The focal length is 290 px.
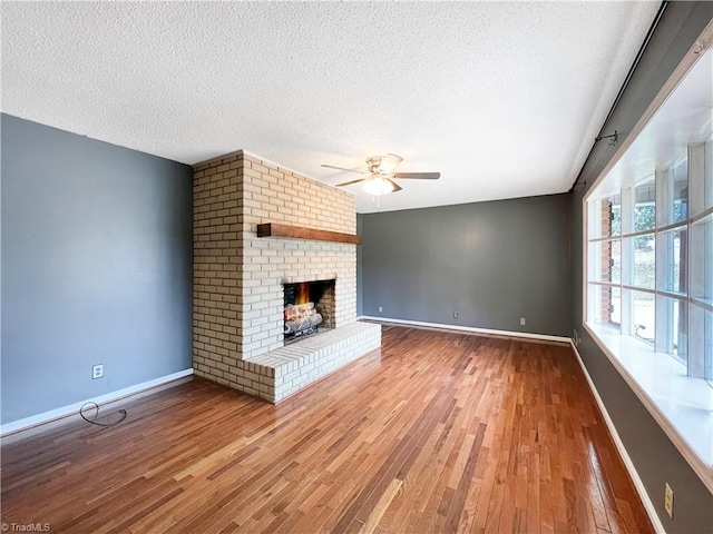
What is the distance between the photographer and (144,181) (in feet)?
9.92

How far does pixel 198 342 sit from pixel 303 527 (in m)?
2.55

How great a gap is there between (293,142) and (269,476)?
266 cm

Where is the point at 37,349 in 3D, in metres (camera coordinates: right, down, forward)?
(-2.63, 0.68, 2.35)

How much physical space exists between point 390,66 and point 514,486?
2.58 m

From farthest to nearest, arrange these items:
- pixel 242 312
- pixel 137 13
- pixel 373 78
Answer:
pixel 242 312
pixel 373 78
pixel 137 13

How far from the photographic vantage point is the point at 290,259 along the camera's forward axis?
3529 millimetres

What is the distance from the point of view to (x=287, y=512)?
153 cm

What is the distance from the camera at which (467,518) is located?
1.49 metres

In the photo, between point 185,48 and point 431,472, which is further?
point 431,472

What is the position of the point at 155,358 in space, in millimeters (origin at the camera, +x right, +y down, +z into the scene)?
(-2190, 1001, 3111)

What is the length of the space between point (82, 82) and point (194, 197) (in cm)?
164

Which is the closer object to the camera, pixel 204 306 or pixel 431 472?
pixel 431 472

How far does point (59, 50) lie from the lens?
154 centimetres

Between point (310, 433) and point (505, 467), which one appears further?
point (310, 433)

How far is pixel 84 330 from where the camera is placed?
2613 mm

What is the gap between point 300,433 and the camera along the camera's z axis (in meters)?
2.24

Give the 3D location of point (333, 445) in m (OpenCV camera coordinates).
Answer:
(-0.17, 1.31, 2.09)

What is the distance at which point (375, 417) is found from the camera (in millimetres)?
2475

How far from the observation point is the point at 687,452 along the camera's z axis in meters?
1.14

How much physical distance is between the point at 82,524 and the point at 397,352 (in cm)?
346

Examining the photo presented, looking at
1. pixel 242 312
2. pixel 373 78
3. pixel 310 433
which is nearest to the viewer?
pixel 373 78

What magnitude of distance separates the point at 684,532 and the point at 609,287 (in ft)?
8.21
